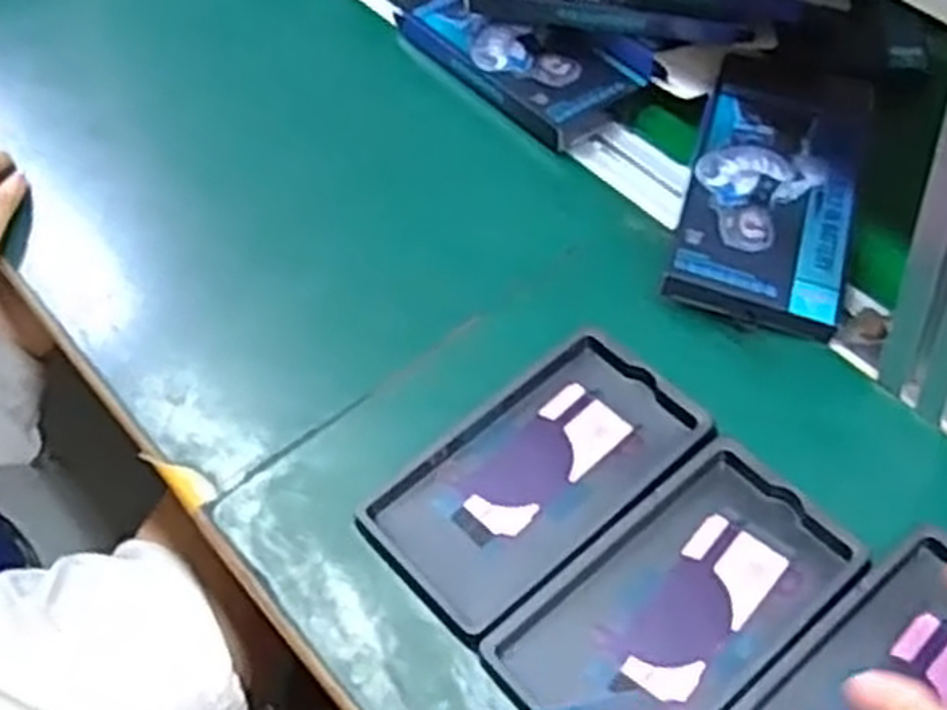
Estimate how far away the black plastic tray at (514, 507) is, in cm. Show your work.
Edge pixels: (412, 589), (653, 375)
Actual size ≈ 15.6 cm
Size in pixels = √((653 − 412)² + (589 − 375)²) = 322 px
Focal length ≈ 1090 px
Depth = focal length × actual size / size in pixels = 1090 × 15.6 / 322 = 52.8 cm
